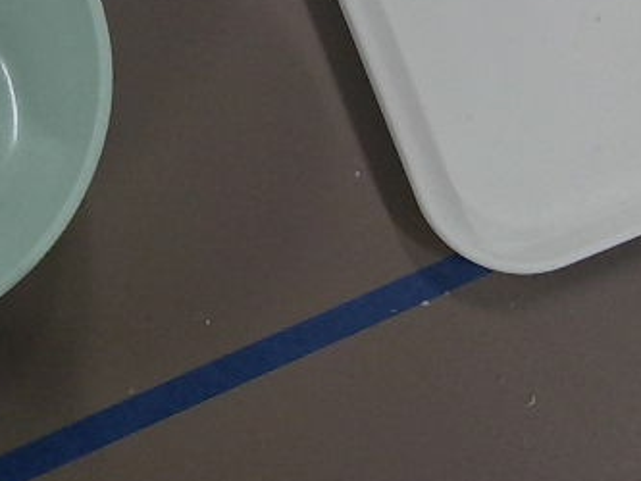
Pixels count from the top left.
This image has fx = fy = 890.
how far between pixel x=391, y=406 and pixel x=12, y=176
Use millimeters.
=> Roughly 131 millimeters
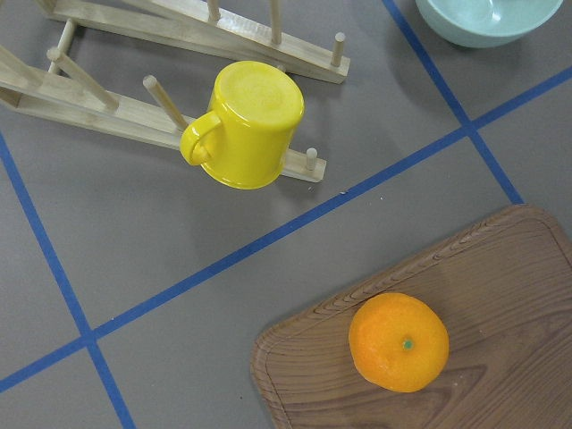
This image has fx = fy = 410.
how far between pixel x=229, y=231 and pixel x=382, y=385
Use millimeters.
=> Roughly 182 millimeters
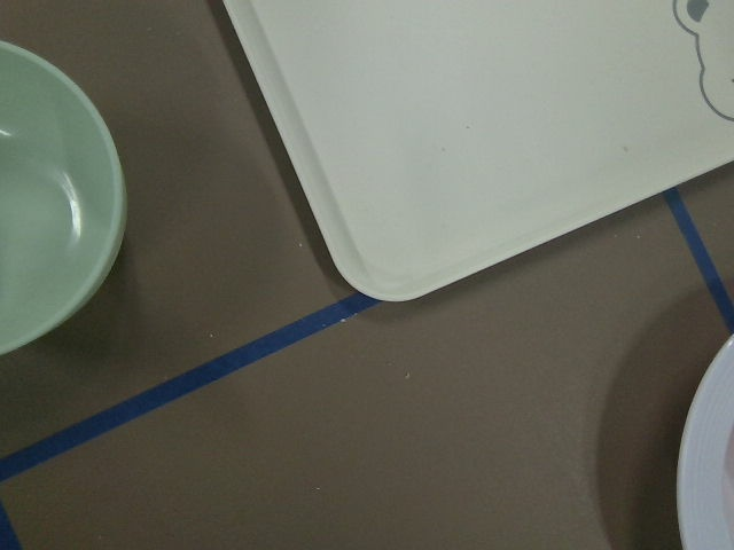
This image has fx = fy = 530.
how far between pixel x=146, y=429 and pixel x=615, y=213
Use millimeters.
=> Roughly 280 millimeters
